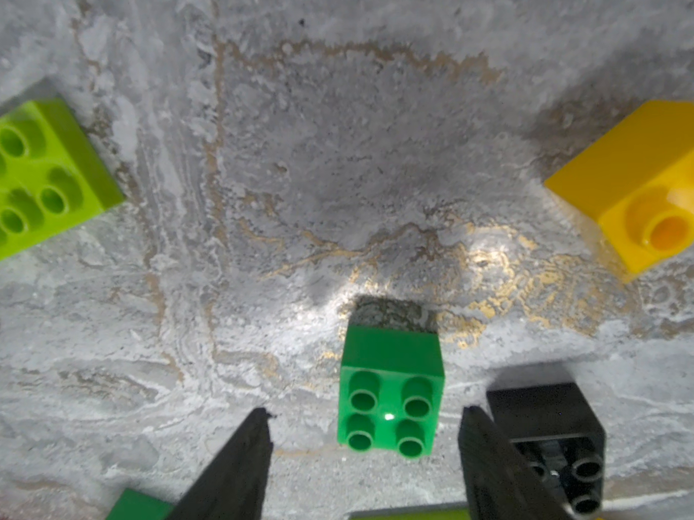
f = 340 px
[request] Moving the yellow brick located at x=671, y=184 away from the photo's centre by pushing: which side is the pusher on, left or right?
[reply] Left.
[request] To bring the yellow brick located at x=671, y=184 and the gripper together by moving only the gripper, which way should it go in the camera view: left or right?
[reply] Right.
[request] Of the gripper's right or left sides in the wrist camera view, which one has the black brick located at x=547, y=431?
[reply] Right.
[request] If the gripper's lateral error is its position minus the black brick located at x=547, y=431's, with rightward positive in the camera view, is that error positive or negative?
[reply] Negative.
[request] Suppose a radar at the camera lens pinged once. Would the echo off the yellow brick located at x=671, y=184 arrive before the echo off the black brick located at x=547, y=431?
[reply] Yes.
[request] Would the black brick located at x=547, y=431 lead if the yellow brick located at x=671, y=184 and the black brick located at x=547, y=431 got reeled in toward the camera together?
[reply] No.
